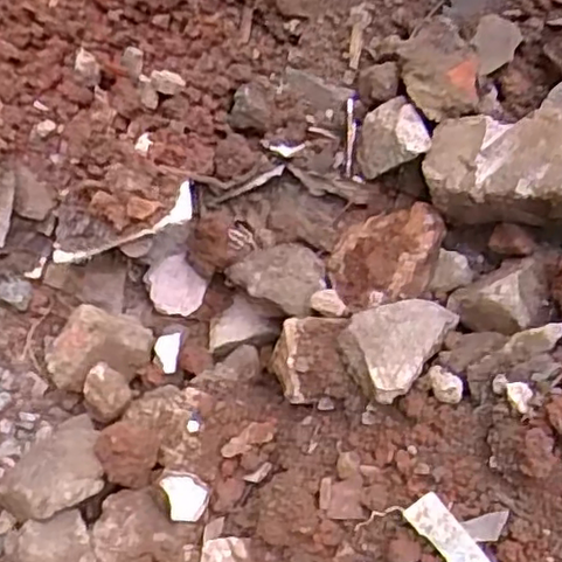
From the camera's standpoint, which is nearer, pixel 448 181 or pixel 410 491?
pixel 410 491

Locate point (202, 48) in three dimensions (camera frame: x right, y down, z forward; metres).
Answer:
(-0.095, -0.286, 0.989)

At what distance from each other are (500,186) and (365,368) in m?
0.238

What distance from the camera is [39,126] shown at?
100.7 centimetres

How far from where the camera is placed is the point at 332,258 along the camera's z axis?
92.8 cm

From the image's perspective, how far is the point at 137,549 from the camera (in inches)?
33.28

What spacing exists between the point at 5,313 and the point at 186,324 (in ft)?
0.778

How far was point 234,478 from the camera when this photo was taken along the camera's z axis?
0.881 m

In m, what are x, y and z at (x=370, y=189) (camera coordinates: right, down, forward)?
(0.113, -0.112, 0.947)

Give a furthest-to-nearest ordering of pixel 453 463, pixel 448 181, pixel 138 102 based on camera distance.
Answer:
pixel 138 102
pixel 448 181
pixel 453 463

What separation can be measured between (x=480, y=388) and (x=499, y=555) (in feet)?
0.558

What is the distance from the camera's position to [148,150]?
0.950 metres

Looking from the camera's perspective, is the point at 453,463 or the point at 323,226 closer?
the point at 453,463

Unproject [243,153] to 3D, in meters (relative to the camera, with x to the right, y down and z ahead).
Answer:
(-0.045, -0.157, 0.974)

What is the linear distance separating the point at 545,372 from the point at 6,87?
29.61 inches

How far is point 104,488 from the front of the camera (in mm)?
898

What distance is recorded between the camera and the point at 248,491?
86.0 centimetres

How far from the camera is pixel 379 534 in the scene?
743 millimetres

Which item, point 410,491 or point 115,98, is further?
point 115,98

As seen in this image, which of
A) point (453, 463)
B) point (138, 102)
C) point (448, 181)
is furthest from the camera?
point (138, 102)

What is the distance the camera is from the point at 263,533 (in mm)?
794

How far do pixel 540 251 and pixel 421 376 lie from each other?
7.78 inches

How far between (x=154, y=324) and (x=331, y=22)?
0.451m
